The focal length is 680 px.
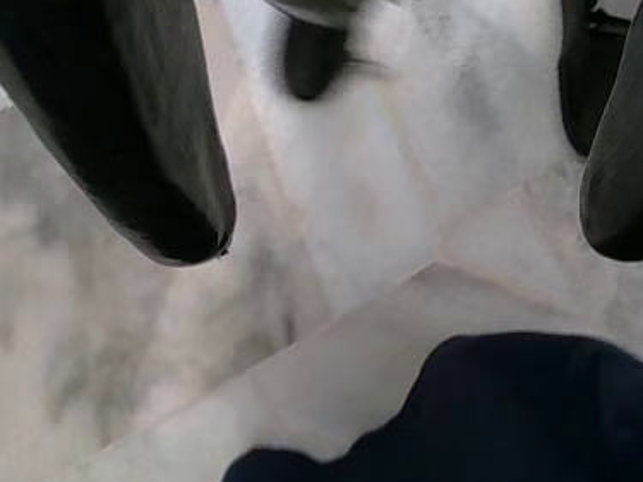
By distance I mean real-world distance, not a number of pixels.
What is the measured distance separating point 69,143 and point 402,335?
57.9 centimetres

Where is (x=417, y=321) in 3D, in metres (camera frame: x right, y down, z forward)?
(0.089, 0.075, 0.626)

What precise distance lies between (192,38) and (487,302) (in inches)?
22.34

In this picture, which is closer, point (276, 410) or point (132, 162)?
point (132, 162)

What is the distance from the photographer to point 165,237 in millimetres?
88

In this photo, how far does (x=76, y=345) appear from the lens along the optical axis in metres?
0.671

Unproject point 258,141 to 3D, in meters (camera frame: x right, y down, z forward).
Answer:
(-0.057, -0.090, 0.644)

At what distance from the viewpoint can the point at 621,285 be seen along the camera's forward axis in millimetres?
613

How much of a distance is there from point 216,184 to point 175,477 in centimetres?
63.7

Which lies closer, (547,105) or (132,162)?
(132,162)

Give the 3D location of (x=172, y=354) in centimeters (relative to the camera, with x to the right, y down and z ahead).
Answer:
(-14.2, 10.9, 66.3)

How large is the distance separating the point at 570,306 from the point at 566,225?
0.075m

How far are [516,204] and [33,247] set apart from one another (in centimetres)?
45.2

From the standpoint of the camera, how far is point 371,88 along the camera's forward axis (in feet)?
2.065

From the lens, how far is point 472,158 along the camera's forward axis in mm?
614

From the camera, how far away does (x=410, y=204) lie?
2.040 ft

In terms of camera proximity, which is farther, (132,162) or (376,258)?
(376,258)

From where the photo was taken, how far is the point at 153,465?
26.41 inches

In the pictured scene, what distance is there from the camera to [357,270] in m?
0.637

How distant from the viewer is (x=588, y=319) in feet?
2.017

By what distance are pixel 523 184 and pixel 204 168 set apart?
564mm
